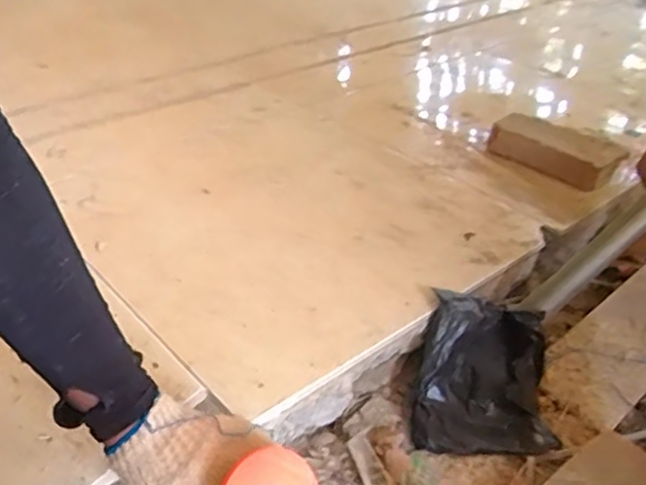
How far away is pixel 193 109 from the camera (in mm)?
1123

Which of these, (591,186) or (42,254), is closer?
(42,254)

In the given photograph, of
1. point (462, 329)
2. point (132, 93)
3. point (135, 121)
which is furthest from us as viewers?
point (132, 93)

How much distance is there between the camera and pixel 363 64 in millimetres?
1337

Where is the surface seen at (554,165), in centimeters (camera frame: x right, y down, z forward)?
(32.5, -10.9, 92.7)

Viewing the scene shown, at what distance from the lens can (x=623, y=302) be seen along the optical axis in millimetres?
823

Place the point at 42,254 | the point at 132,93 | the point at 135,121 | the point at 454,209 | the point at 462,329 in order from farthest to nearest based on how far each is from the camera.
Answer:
the point at 132,93 → the point at 135,121 → the point at 454,209 → the point at 462,329 → the point at 42,254

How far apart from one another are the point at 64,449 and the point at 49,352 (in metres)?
0.174

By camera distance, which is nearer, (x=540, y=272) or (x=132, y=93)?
(x=540, y=272)

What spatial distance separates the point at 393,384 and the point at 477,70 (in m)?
1.109

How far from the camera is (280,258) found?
757 millimetres

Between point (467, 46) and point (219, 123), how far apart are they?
2.229 ft

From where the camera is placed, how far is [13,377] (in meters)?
0.573

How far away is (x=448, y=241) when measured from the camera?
2.618 ft

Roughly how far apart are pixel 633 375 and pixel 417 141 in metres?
0.471

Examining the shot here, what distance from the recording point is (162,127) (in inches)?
41.19

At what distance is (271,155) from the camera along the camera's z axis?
96.3 centimetres

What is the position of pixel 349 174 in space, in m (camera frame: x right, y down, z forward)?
(0.037, -0.096, 0.915)

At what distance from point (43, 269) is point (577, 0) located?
181.5 cm

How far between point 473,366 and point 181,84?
81.1 centimetres

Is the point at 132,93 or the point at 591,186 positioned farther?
the point at 132,93

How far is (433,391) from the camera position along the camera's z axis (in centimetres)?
66.3

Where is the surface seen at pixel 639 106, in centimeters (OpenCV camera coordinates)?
(57.8, -24.8, 121.2)
